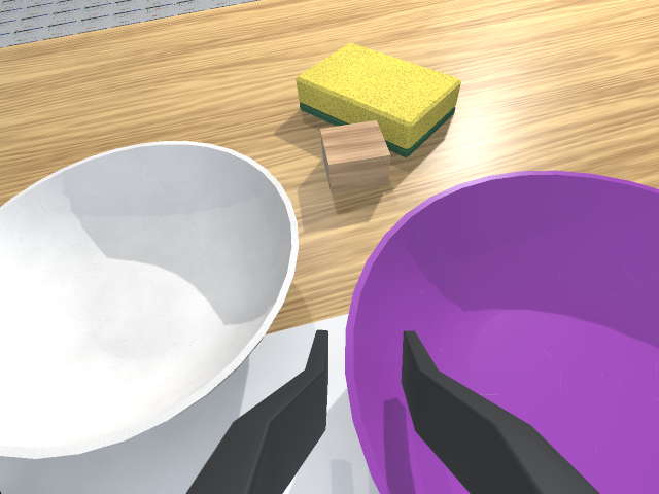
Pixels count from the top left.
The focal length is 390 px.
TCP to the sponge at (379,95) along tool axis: 0.144m
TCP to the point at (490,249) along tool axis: 0.056m
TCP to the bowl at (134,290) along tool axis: 0.058m
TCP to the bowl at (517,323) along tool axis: 0.036m
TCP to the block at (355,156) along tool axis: 0.102m
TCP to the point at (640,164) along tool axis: 0.121m
